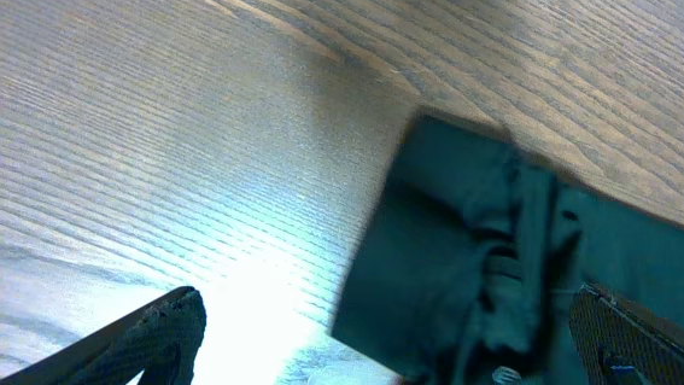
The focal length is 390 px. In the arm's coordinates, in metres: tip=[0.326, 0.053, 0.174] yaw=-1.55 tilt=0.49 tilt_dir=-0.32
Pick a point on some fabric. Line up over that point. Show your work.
Fabric: pixel (489, 239)
Where the gripper would land: (341, 216)
Offset right in the image: about 0.106 m
Offset up in the image: about -0.016 m
Image right, in the arm's axes = (cos(yaw), sin(yaw)) = (cos(-1.55), sin(-1.55)) = (0.021, -1.000)
Image up, in the arm's axes = (-sin(yaw), cos(yaw)) = (1.000, 0.021)
Move = offset right * image right + offset up * image up = 0.106 * (0.021, -1.000) + (-0.016) * (1.000, 0.021) = (-0.014, -0.106) m
New position = tip + move = (0.326, 0.053) + (-0.014, -0.106) = (0.312, -0.053) m
Distance to move = sqrt((-0.014)^2 + (-0.106)^2) = 0.107 m
Lined up before the move (within 0.02 m)? 0.107 >= 0.02, so no
